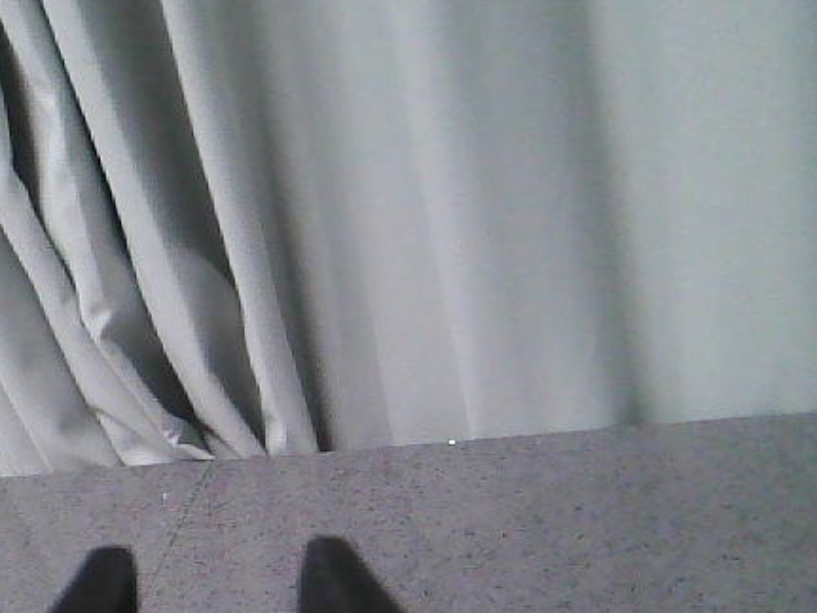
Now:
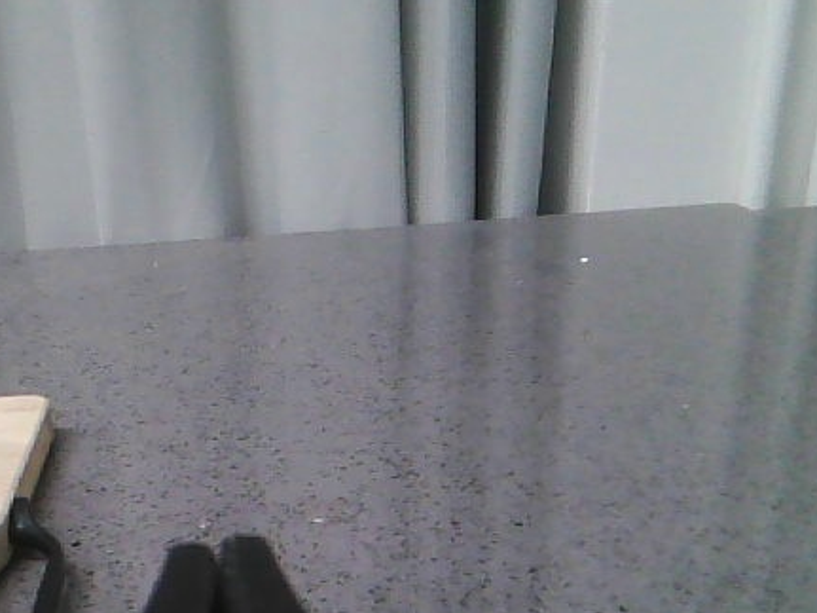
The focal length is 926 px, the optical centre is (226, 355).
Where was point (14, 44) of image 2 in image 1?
[368, 245]
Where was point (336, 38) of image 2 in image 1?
[751, 211]
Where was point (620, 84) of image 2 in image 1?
out of view
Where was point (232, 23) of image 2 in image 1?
[615, 206]
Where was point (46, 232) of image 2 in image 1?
[411, 418]
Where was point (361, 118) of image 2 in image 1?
[786, 292]
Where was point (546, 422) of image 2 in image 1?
out of view
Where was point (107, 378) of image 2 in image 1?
out of view
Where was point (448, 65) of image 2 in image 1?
out of view
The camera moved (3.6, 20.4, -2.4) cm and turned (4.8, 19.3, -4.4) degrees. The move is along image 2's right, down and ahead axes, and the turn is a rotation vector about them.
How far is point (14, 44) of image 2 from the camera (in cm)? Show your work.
Match in image 1: (368, 245)
Lens distortion: small
Without the rotation = (368, 245) rotated by (-4.8, -19.3, 4.4) degrees = (58, 323)
Shift in y = 323 - 44 = 279 px
Pixels from centre = 323 - 355 = -32 px
Depth = (focal length * move down - pixels from centre * move ahead) / shift = (926 * 20.4 - (-32) * (-2.4)) / 279 = (18890.4 - 76.8) / 279 = 18813.6 / 279 = 67.4 cm
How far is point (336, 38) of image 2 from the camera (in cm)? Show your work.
Match in image 1: (751, 211)
Lens distortion: small
Without the rotation = (751, 211) rotated by (-4.8, -19.3, 4.4) degrees = (397, 327)
Shift in y = 327 - 38 = 289 px
Pixels from centre = 327 - 355 = -28 px
Depth = (focal length * move down - pixels from centre * move ahead) / shift = (926 * 20.4 - (-28) * (-2.4)) / 289 = (18890.4 - 67.2) / 289 = 18823.2 / 289 = 65.1 cm
